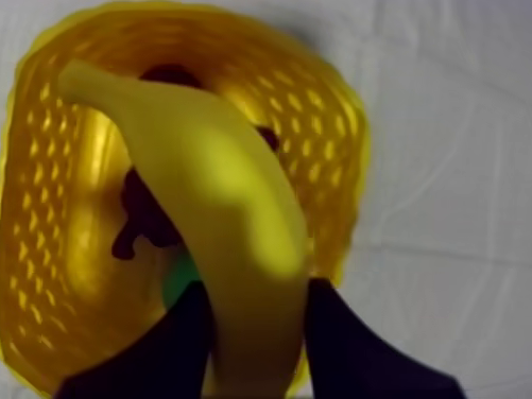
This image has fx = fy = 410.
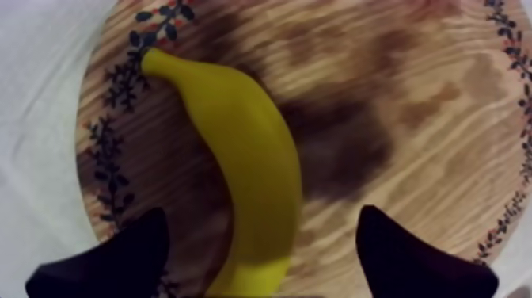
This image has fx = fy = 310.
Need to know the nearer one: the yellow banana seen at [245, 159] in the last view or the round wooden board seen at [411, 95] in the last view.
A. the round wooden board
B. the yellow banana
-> B
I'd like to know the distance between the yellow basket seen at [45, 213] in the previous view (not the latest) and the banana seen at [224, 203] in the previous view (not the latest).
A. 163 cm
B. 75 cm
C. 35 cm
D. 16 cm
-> D
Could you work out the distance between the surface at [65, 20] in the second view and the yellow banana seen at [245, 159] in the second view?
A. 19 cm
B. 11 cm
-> B
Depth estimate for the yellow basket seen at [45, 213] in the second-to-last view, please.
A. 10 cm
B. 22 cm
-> B
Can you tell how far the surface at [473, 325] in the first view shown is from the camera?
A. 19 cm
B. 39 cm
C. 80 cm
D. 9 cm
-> B
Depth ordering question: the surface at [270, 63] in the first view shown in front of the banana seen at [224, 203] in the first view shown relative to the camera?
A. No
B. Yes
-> A
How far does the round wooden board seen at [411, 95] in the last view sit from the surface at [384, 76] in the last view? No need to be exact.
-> 2 cm.
